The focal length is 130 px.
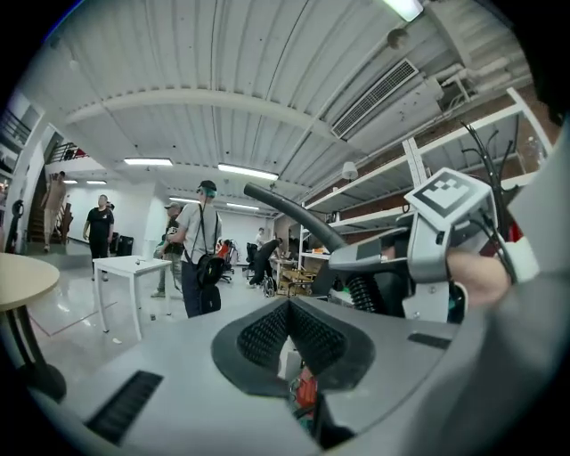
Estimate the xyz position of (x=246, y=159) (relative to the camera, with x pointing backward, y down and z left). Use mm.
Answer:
(-2778, -1548, 914)

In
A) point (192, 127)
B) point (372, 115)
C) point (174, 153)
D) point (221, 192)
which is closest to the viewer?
point (372, 115)

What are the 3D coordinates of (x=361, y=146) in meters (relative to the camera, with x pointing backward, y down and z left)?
(-1.673, -1.219, -1.100)

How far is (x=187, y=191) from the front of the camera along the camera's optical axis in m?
4.492

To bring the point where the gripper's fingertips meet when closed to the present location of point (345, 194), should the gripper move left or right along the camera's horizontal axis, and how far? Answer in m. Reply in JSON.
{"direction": "right", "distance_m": 0.808}

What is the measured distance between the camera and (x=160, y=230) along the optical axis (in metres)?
4.000

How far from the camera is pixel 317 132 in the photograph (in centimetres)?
169.1

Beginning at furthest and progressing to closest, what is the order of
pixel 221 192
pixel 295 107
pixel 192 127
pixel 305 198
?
pixel 221 192
pixel 305 198
pixel 192 127
pixel 295 107

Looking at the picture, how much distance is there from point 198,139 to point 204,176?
60.32 inches

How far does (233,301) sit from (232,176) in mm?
3087

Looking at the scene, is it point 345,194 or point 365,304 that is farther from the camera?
point 345,194

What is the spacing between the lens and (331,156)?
2.472 metres

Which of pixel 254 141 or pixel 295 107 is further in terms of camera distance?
pixel 254 141

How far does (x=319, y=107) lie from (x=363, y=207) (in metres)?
1.644

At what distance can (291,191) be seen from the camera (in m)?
4.340

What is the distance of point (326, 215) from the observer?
9.508ft

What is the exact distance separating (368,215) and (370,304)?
4.340 feet

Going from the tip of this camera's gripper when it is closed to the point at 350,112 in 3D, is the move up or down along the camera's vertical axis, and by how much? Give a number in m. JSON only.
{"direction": "up", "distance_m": 1.474}

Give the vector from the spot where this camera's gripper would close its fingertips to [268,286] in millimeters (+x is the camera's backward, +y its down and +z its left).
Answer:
(-2707, 1222, 412)

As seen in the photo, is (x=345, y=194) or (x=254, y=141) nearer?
(x=345, y=194)

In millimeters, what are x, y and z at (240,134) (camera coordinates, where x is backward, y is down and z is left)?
(-2025, -1670, 826)

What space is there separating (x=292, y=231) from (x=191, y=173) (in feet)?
10.511

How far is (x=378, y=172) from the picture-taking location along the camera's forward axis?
1119 millimetres

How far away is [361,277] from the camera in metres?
0.142

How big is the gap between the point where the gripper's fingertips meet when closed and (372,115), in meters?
2.062

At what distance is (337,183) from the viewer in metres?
2.763

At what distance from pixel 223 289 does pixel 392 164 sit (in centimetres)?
376.2
